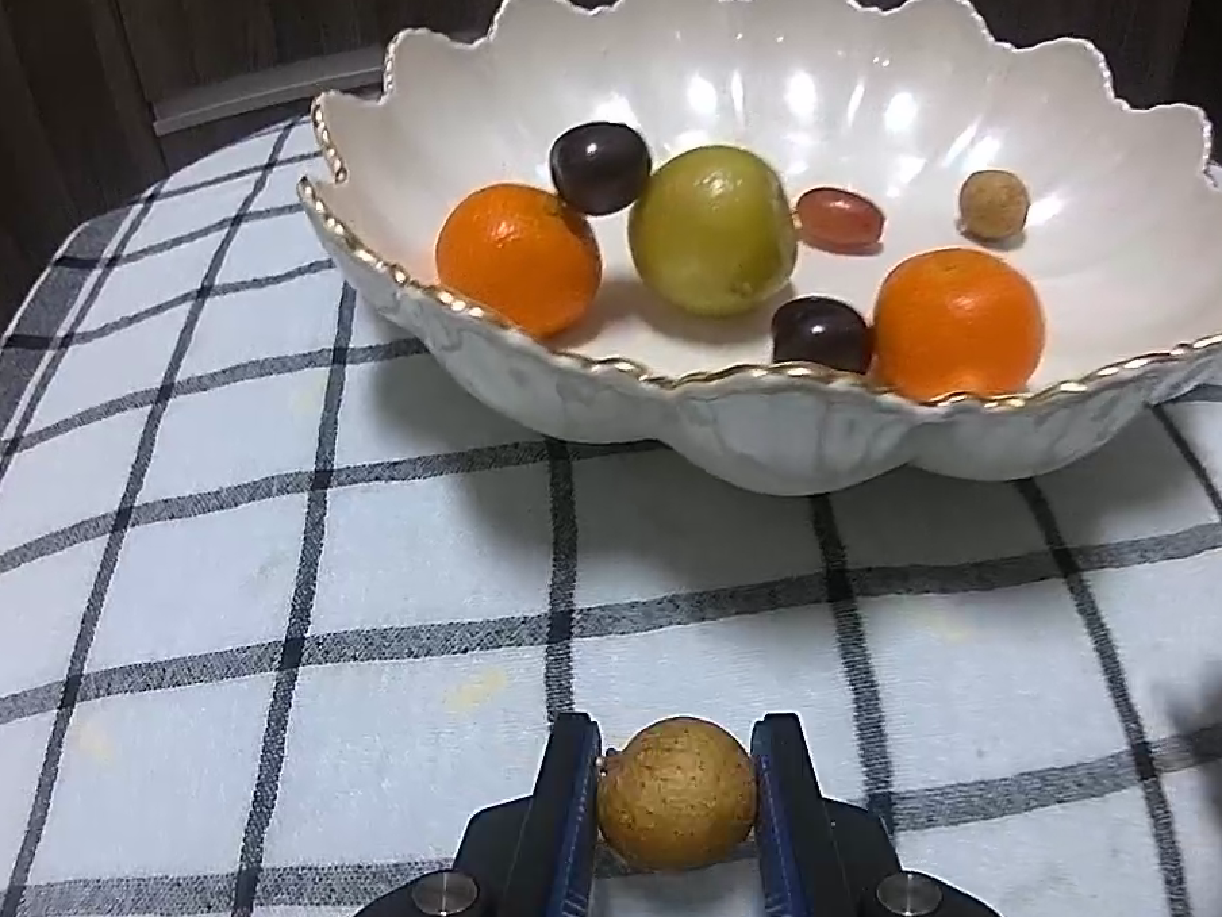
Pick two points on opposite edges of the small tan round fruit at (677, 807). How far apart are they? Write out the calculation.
Actual span ≈ 2.2 cm
Edges: (677, 717), (677, 873)
Apparent span = 873 - 717 = 156 px
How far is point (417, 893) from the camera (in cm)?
7.6
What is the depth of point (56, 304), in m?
0.25
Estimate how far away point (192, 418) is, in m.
0.22
